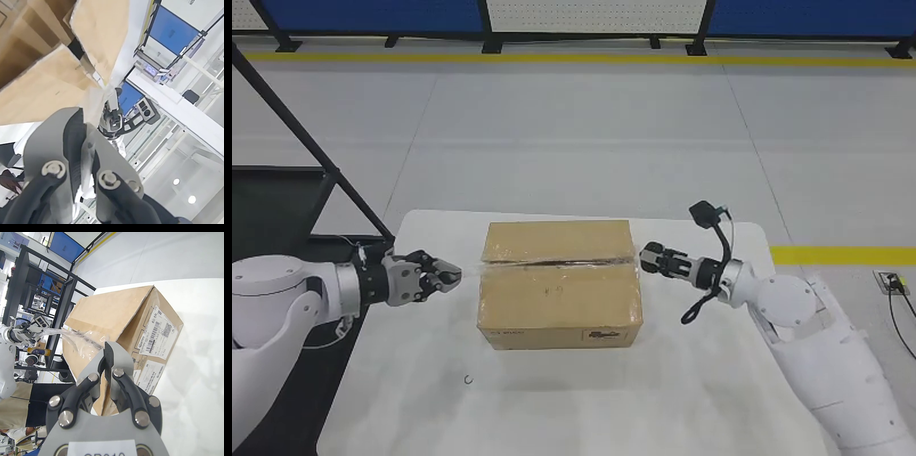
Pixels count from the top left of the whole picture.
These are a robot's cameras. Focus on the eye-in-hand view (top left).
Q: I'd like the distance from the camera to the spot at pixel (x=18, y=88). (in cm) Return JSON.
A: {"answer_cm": 16.7}
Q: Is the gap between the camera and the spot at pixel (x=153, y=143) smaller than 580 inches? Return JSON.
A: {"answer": true}
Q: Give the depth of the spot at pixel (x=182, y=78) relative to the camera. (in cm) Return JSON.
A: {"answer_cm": 597.7}
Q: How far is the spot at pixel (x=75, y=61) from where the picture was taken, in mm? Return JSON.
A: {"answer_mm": 204}
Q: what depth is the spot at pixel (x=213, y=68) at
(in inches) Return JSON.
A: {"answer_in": 224.2}
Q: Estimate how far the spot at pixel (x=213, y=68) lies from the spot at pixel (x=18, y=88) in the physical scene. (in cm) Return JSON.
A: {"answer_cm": 622.2}
